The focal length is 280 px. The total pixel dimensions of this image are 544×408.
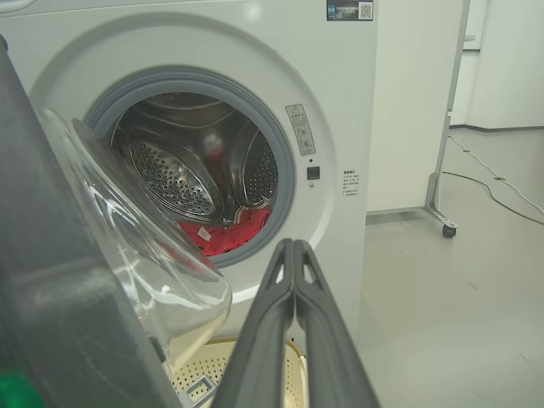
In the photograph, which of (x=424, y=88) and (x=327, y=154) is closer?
(x=327, y=154)

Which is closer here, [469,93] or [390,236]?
[390,236]

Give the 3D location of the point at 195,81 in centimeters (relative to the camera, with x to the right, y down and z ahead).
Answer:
(-9.3, -15.2, 35.3)

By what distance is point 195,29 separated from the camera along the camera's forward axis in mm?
329

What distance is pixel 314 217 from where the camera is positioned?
0.463m

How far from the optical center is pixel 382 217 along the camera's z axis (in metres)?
1.166

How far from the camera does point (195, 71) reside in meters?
0.348

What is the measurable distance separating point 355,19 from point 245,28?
0.136 metres

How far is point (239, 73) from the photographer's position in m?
0.361

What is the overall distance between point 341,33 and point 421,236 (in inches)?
36.06

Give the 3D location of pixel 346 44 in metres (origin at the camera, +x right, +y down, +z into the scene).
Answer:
(0.096, -0.203, 0.352)

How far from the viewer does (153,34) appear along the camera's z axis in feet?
1.063

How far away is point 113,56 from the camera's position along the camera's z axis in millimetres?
328

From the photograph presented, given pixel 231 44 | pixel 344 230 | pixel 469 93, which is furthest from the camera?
pixel 469 93

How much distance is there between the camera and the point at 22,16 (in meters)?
0.280

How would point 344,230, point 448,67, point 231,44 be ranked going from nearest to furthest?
point 231,44 < point 344,230 < point 448,67

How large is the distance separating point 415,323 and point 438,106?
2.394 ft

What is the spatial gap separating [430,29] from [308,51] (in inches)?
29.40

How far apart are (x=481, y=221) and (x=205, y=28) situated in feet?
4.138

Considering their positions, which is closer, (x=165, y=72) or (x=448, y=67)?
(x=165, y=72)

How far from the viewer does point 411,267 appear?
0.869m

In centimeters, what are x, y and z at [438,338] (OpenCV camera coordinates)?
(40.7, 32.9, 62.9)

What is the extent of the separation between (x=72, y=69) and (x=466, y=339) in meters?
0.907
